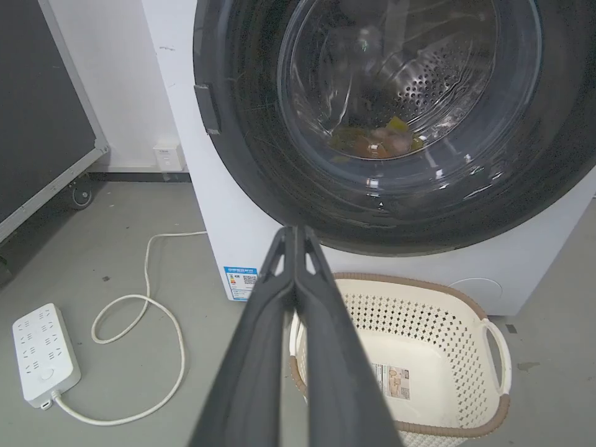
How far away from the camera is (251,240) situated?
1.851 feet

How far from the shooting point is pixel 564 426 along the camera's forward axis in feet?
1.598

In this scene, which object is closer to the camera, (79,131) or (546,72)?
(546,72)

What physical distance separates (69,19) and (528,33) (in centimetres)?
116.7

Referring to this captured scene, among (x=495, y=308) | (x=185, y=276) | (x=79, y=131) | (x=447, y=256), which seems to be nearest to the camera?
(x=447, y=256)

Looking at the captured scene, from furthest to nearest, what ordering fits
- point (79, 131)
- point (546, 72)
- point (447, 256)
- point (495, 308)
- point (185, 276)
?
point (79, 131) → point (185, 276) → point (495, 308) → point (447, 256) → point (546, 72)

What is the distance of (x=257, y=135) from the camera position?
41.1cm

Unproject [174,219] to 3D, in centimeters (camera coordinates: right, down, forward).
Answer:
(-41.0, -1.3, 101.1)

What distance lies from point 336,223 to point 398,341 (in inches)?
12.55

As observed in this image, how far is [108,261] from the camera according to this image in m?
0.878

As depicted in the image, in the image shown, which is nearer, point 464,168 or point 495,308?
point 464,168

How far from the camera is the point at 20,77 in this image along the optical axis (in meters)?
0.783

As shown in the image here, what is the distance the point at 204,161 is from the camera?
1.528 feet

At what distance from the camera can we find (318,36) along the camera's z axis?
366mm

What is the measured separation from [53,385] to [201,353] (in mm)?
282

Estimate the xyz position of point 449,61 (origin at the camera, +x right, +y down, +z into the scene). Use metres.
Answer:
(0.187, -0.200, 0.364)

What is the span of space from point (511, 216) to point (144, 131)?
1.131 meters

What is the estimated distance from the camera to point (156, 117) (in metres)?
1.044

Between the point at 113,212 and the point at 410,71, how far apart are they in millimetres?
1073

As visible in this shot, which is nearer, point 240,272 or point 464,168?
point 464,168

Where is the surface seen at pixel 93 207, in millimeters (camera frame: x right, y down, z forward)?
(-752, -58, 1109)

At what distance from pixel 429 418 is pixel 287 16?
2.098ft

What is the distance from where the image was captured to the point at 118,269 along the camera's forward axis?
85.0cm
